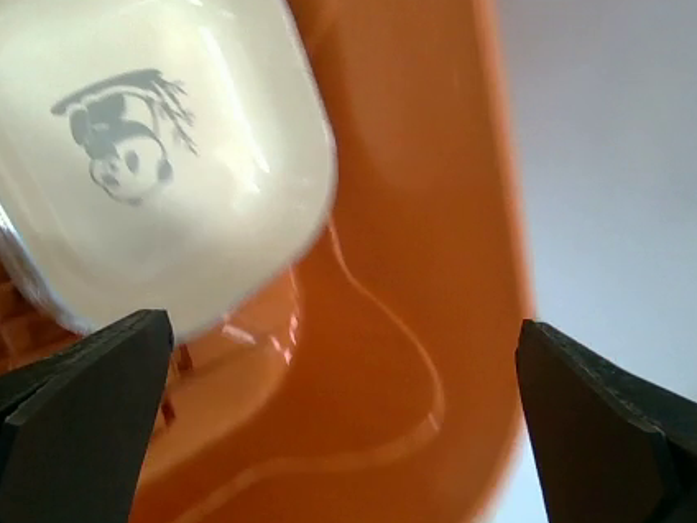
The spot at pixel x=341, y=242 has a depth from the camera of 0.327 metres.
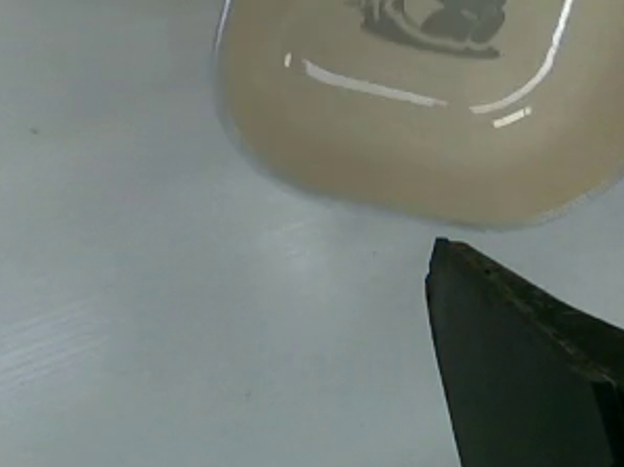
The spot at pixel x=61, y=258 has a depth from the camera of 0.379 metres.
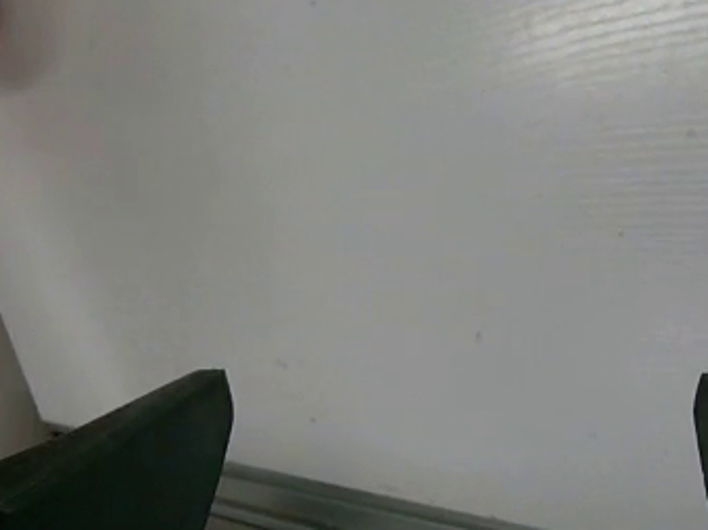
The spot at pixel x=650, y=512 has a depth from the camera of 0.359 metres.
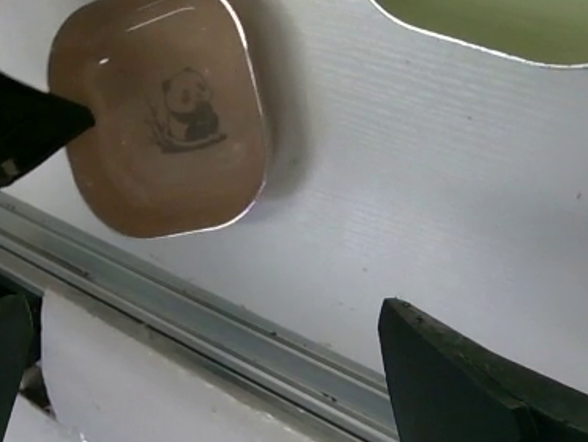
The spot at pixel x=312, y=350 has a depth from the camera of 0.391 metres.
